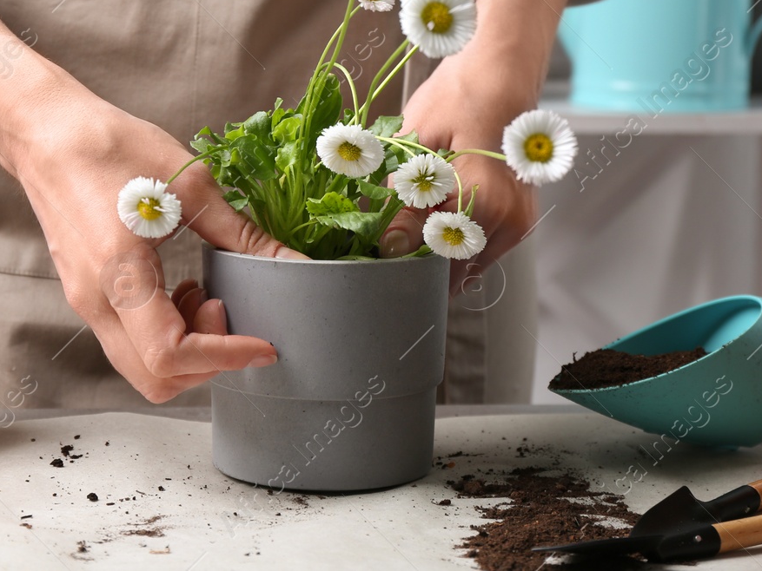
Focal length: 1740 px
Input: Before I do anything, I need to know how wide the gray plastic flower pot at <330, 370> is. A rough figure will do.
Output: Approx. 128 millimetres
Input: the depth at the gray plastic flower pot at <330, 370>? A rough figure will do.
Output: Approx. 912 millimetres
